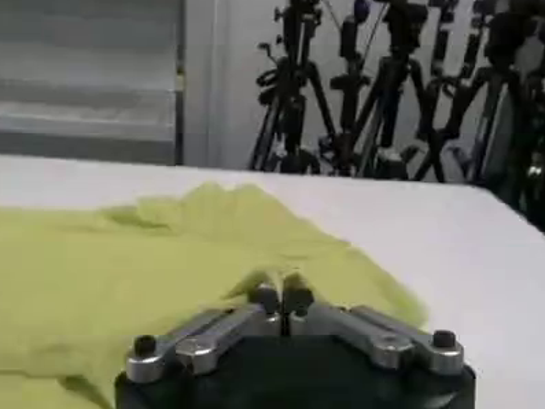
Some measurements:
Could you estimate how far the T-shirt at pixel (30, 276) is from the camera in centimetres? 33.3 cm.
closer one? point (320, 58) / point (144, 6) Point (144, 6).
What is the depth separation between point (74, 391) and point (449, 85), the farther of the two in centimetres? 104.2 cm.
